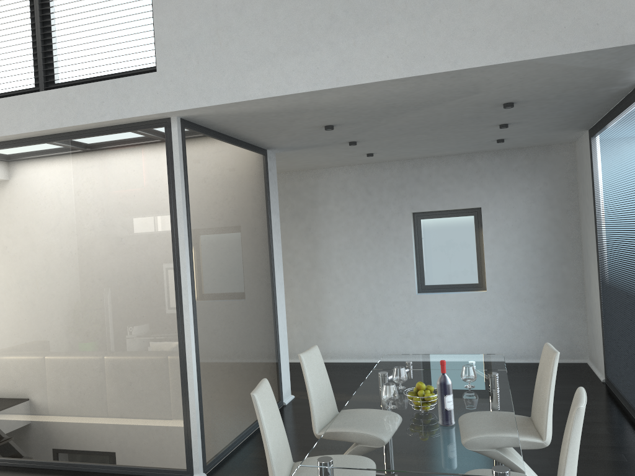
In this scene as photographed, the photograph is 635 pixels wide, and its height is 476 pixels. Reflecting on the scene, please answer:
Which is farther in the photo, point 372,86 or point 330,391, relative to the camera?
point 330,391

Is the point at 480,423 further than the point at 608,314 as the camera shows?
No

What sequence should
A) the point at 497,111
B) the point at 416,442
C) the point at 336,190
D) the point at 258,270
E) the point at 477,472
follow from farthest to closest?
the point at 336,190 > the point at 258,270 > the point at 497,111 > the point at 416,442 > the point at 477,472

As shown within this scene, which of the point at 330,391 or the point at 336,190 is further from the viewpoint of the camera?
the point at 336,190

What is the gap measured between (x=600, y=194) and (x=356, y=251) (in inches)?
123

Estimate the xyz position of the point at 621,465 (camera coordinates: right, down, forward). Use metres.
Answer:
(2.13, 1.60, 3.85)

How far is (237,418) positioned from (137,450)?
2.87 feet

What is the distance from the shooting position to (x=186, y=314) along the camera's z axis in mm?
4082

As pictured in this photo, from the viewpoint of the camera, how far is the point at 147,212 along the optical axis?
13.7ft

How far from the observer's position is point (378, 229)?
7449mm

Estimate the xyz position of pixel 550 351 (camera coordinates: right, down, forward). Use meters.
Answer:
(1.43, 0.69, 3.37)

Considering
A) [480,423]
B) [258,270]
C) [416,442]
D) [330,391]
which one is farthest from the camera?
[258,270]

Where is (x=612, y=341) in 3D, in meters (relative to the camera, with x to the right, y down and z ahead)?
(2.88, 1.02, 5.38)

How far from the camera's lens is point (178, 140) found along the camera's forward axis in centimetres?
409

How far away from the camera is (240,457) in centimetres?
446

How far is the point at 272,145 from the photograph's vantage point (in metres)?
5.56

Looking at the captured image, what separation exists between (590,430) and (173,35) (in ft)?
14.8

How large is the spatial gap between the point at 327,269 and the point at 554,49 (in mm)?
4882

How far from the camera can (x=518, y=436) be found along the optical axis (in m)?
2.58

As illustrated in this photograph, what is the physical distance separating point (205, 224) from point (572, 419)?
302cm

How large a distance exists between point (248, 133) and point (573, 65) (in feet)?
8.70

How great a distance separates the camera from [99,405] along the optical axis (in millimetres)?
4323

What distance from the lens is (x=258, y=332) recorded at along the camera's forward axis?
5.31 metres
